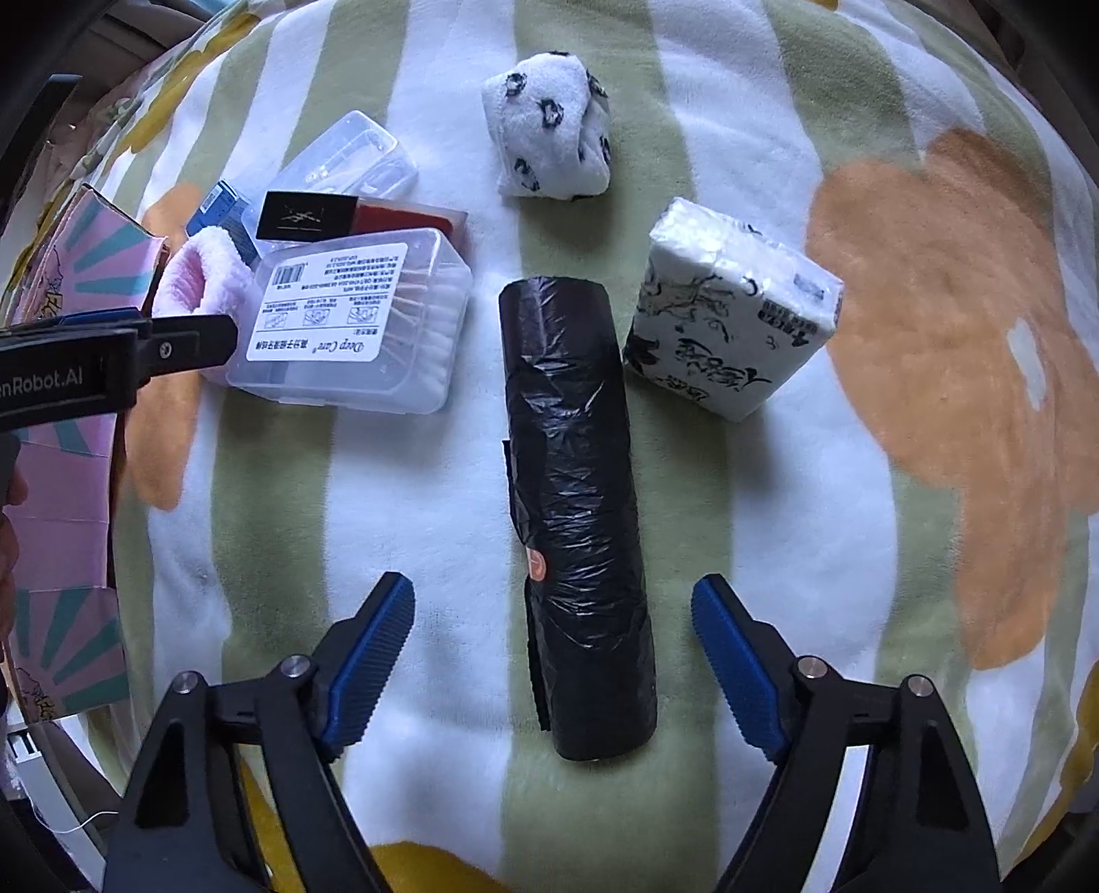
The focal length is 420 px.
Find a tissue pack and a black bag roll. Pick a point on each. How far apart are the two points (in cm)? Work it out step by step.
Tissue pack: pixel (731, 310), depth ≈ 8.4 cm
Black bag roll: pixel (577, 509), depth ≈ 11.3 cm
Offset across the image ≈ 5.8 cm
Depth offset = 11.3 − 8.4 = 2.9 cm
Straight-line distance = √(offset across the image² + depth offset²) = √(5.8² + 2.9²) = 6.5 cm
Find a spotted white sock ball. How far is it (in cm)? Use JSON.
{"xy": [549, 131], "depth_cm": 10.7}
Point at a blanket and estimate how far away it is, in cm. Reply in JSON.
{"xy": [893, 344], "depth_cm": 12.0}
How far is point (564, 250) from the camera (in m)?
0.141
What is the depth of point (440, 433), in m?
0.139
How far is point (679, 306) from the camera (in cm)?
9.3
